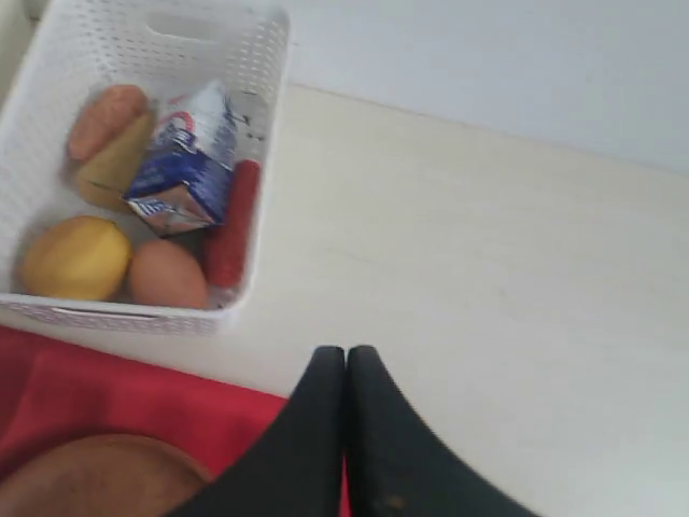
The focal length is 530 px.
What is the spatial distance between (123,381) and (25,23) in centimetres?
25.4

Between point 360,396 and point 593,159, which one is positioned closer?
point 360,396

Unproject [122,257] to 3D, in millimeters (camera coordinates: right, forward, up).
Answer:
(-129, 314, -12)

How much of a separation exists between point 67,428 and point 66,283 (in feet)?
0.27

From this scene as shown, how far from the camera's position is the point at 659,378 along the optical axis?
380mm

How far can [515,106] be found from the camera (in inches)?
16.01

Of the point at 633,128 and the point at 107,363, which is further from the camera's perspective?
the point at 633,128

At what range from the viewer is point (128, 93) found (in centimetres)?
37.4

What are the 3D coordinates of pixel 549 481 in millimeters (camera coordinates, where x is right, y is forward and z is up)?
(131, 339, -155)

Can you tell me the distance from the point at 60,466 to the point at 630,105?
0.43 meters

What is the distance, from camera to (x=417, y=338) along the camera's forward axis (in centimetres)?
36.2

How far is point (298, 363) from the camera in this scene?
342mm

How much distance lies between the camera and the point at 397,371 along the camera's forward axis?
0.35 meters

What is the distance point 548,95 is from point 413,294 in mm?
176

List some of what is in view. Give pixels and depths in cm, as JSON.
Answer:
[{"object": "plate", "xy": [102, 476], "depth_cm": 29.1}, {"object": "egg", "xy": [166, 275], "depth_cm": 31.1}, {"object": "sausage", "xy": [235, 222], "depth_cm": 33.2}, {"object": "lemon", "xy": [73, 256], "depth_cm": 29.4}, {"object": "milk carton", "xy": [188, 162], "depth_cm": 31.1}]

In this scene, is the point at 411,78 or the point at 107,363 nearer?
the point at 107,363

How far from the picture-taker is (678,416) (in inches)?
14.62

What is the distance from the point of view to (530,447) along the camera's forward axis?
346 millimetres
